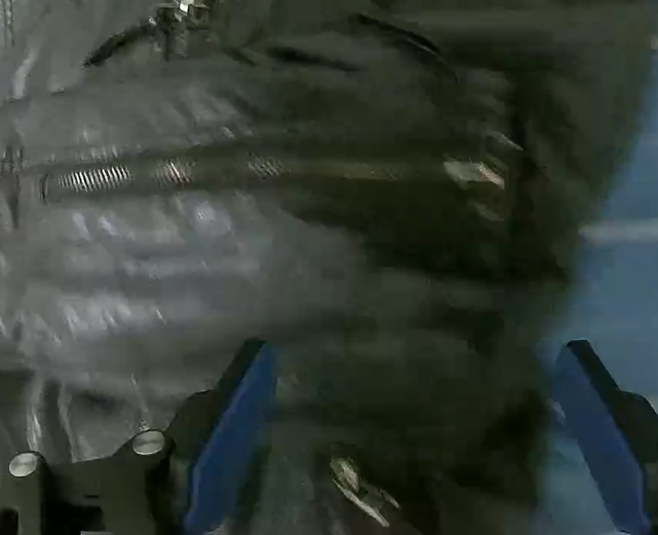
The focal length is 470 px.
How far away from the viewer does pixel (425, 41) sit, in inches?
Looks like 6.0 inches.
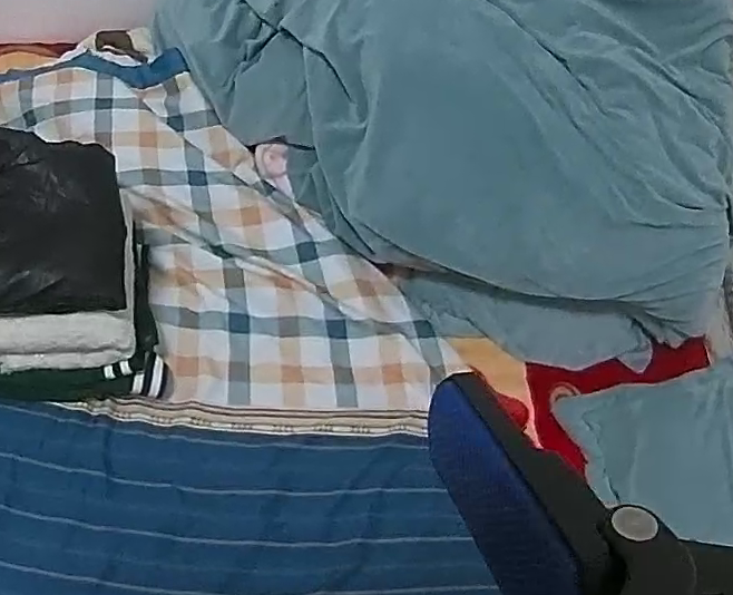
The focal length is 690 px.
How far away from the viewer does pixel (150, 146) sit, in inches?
Looks like 46.1 inches.
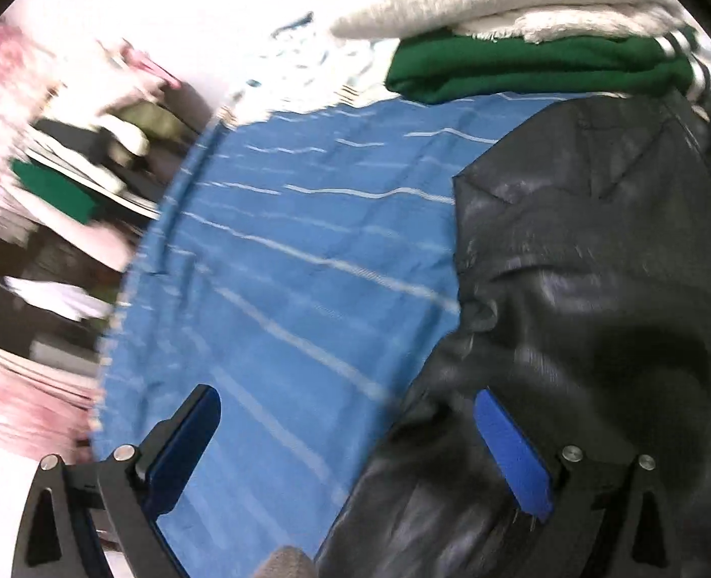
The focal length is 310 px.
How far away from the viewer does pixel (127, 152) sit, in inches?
Looks like 42.2 inches.
